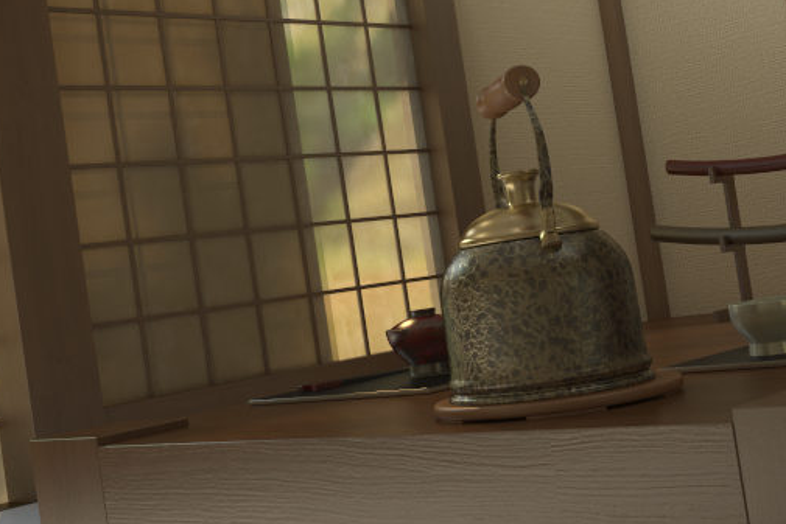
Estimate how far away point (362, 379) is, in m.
1.806
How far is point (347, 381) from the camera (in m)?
1.820
